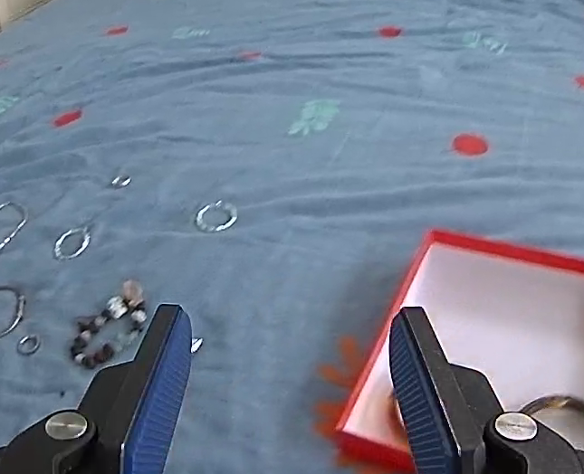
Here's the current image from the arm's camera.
The depth at the spot at (161, 105) is 30 inches.
As for the spot at (85, 180) and the spot at (114, 58), the farther away is the spot at (114, 58).
The distance between the lens and the spot at (257, 114) is 28 inches.
Of the spot at (132, 446) and the spot at (382, 287), the one farther from the camera is the spot at (382, 287).
In this image, the depth of the spot at (226, 304) is roughly 18 inches.
